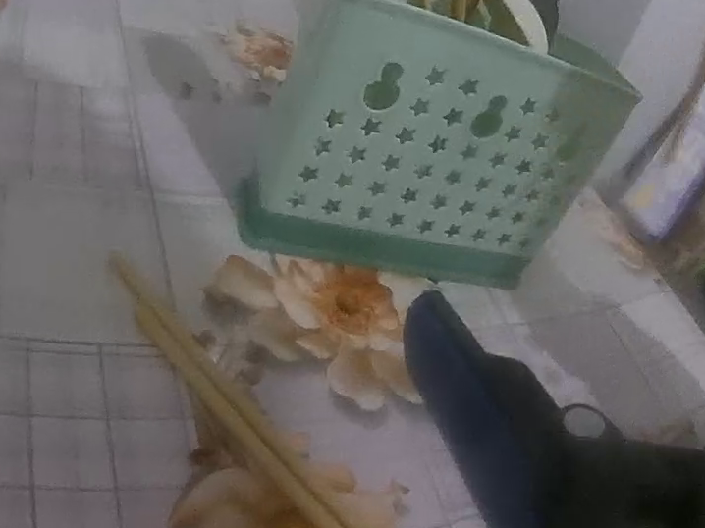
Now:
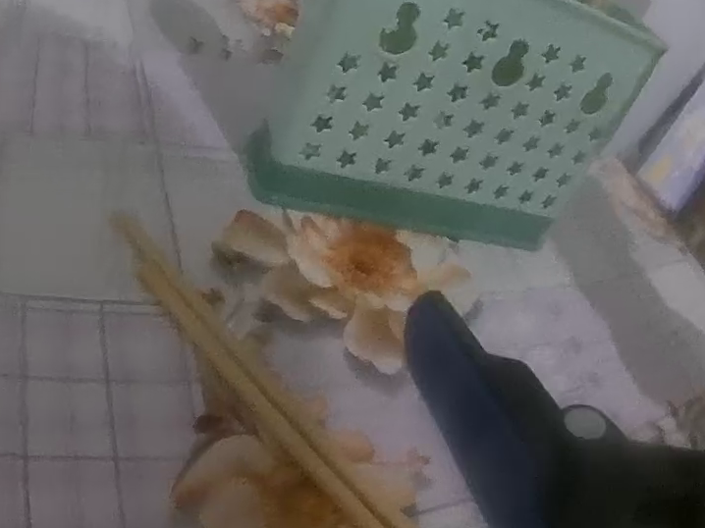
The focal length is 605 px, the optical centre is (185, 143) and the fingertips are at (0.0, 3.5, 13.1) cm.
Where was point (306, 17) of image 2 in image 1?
[296, 71]
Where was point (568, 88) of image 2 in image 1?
[544, 138]
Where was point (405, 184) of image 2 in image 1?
[386, 230]
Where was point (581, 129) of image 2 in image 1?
[557, 175]
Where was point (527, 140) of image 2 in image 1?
[505, 187]
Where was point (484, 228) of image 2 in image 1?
[463, 269]
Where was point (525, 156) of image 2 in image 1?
[503, 202]
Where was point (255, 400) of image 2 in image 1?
[244, 434]
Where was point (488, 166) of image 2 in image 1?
[467, 212]
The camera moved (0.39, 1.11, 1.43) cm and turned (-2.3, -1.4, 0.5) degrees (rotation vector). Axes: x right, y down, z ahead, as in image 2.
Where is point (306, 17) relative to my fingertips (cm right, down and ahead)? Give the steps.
Match in image 1: (296, 71)
Lens distortion: too large to triangulate
Estimated depth ≈ 26.6 cm
Right of the camera ≈ 5.5 cm
Down from the camera ≈ -5.7 cm
Offset = (right, down, depth) - fingertips = (5.5, -5.7, 26.6) - (0.0, 3.5, 13.1) = (5.5, -9.2, 13.5) cm
If I closed now, would that point be between the fingertips? no
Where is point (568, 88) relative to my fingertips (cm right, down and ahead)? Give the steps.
Match in image 1: (544, 138)
Lens distortion: too large to triangulate
Estimated depth ≈ 24.7 cm
Right of the camera ≈ 18.3 cm
Down from the camera ≈ -2.6 cm
Offset = (right, down, depth) - fingertips = (18.3, -2.6, 24.7) - (0.0, 3.5, 13.1) = (18.3, -6.1, 11.6) cm
If I closed now, would that point be between the fingertips? no
